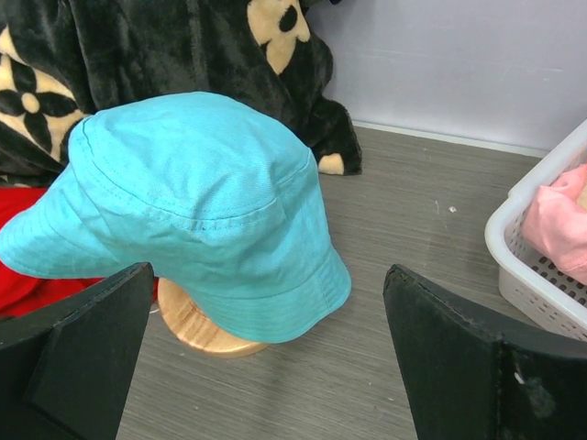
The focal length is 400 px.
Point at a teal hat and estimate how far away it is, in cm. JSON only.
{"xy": [184, 192], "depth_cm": 21.7}
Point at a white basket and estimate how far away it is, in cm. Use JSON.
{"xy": [562, 304], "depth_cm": 27.8}
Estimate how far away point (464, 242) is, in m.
0.428
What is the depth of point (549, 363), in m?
0.061
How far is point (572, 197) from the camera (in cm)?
33.3
